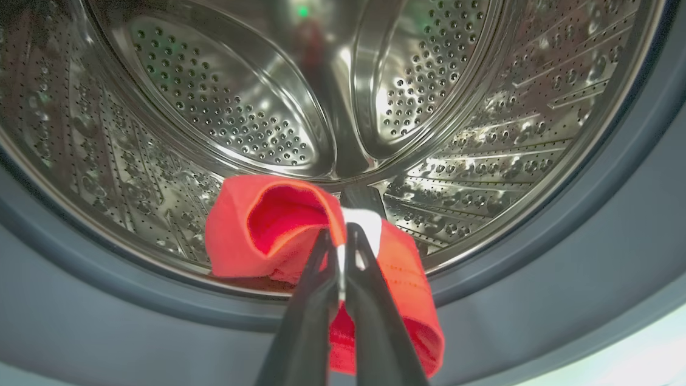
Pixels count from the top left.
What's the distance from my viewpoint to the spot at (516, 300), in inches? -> Approximately 7.4in.
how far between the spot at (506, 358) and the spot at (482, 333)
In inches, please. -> Approximately 0.7in.
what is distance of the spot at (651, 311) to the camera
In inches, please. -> Approximately 5.3in.
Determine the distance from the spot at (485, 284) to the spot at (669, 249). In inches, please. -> Approximately 3.8in.
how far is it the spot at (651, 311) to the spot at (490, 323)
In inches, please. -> Approximately 3.2in.
